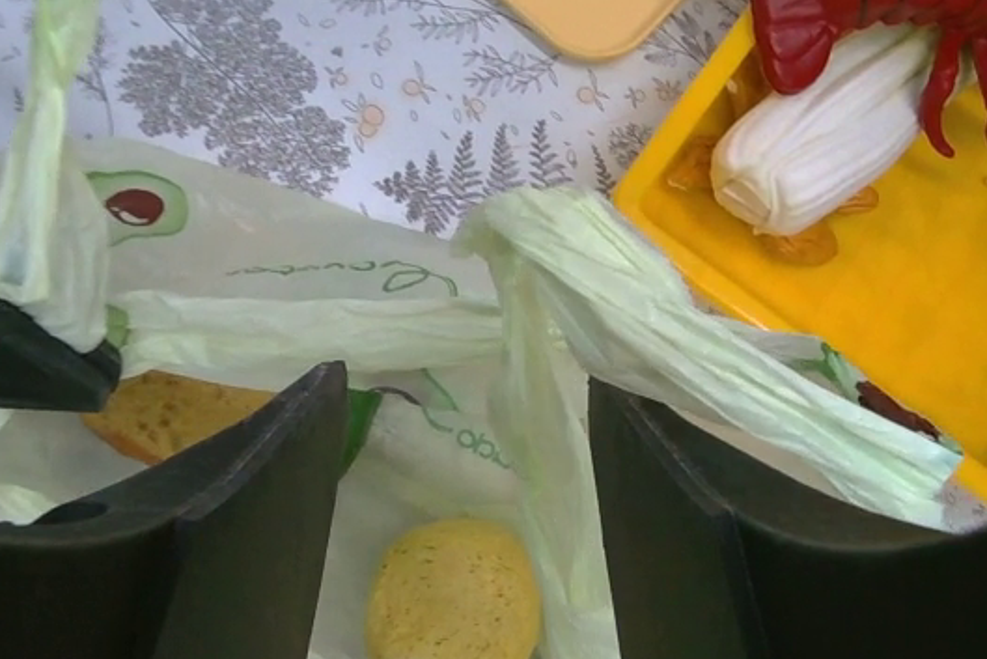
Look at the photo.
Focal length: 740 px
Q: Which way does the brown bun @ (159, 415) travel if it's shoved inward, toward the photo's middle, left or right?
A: Right
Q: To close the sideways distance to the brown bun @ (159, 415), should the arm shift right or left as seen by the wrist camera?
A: Left
